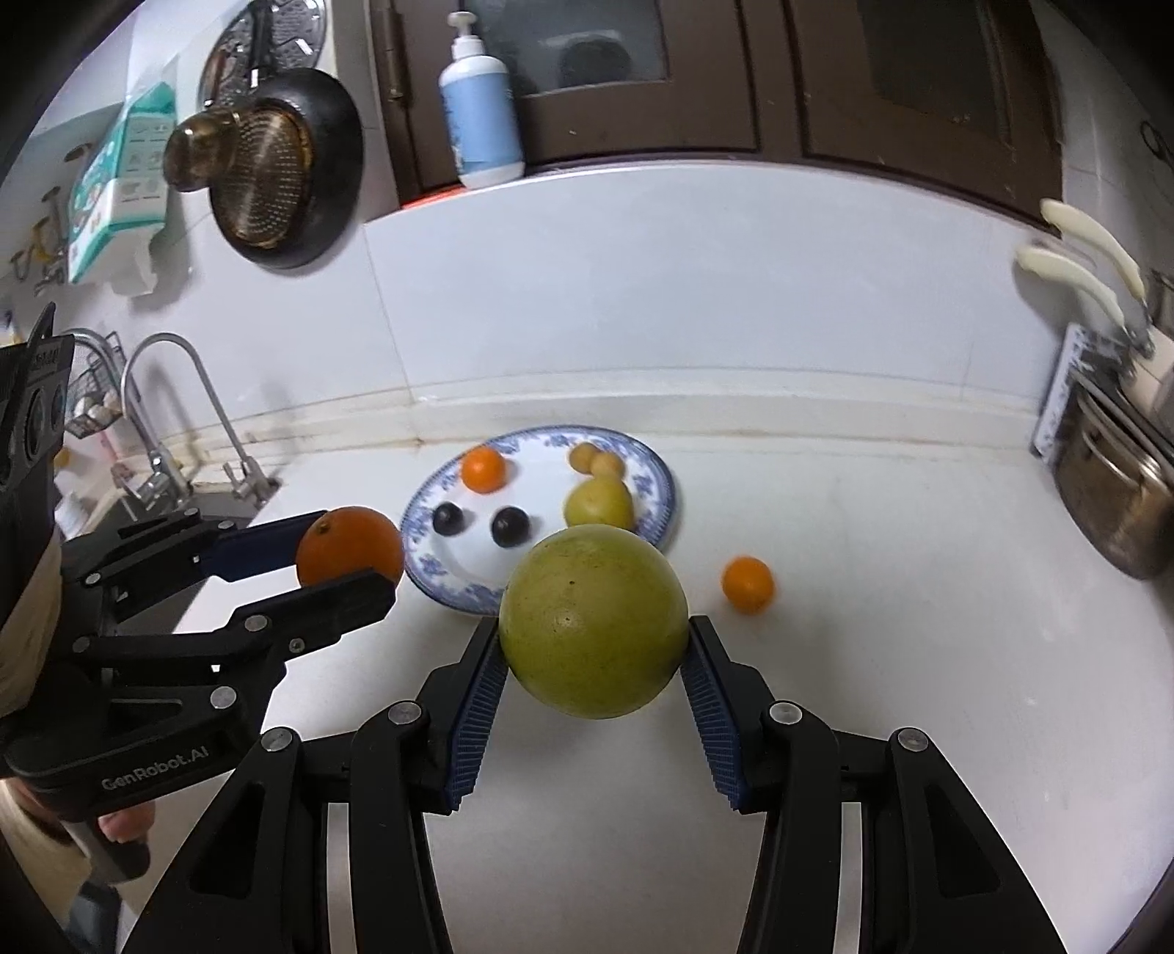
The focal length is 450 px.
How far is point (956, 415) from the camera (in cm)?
34.2
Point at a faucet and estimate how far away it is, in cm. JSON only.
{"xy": [253, 481], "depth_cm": 44.0}
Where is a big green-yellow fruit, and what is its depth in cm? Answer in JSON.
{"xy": [593, 621], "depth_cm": 9.5}
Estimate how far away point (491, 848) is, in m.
0.17
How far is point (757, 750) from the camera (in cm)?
6.8
